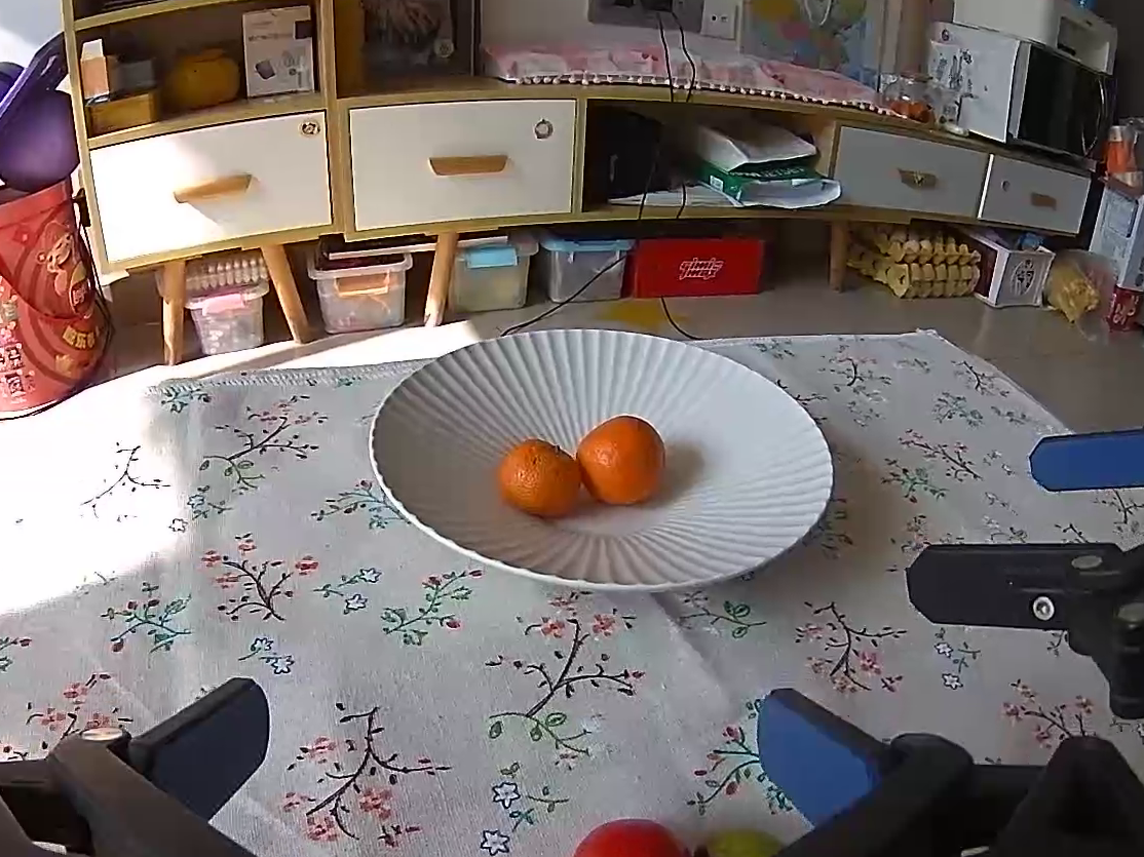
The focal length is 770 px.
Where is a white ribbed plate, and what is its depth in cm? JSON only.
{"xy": [700, 398], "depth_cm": 39.3}
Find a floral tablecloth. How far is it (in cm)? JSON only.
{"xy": [332, 633], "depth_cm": 29.2}
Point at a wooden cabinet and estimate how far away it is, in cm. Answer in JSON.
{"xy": [213, 122], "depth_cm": 93.4}
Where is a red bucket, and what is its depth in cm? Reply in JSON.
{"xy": [24, 306], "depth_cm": 97.7}
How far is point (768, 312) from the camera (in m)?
1.379
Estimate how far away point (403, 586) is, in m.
0.318
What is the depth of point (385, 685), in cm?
27.1
